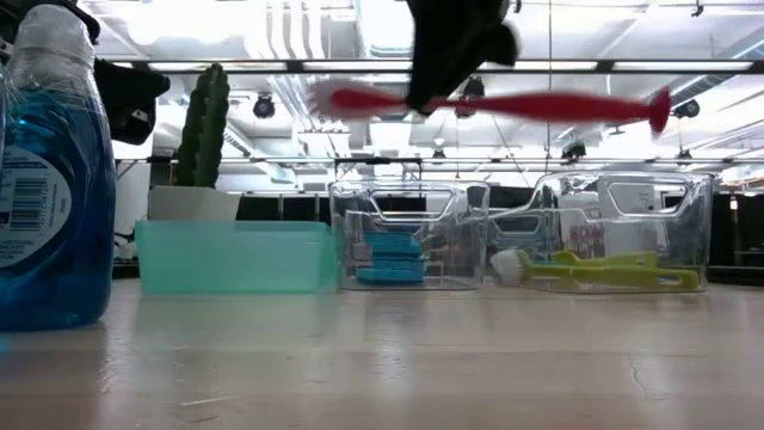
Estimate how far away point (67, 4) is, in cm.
35.4
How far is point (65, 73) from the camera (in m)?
0.326
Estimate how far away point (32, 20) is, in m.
0.343
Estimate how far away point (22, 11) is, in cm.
34.5
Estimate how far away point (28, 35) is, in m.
0.340
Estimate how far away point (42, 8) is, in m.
0.344
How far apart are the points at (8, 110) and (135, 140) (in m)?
0.103
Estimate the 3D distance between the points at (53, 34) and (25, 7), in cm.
2.8
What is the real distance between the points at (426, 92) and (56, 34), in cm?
34.4
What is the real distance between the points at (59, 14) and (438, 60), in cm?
34.7
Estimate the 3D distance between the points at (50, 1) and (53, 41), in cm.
3.3
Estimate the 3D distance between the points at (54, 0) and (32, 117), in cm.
10.6
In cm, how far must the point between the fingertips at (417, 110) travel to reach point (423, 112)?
0.5
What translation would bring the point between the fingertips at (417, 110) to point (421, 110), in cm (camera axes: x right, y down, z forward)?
0.3, 0.2, -0.7
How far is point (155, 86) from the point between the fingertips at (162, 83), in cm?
0.8
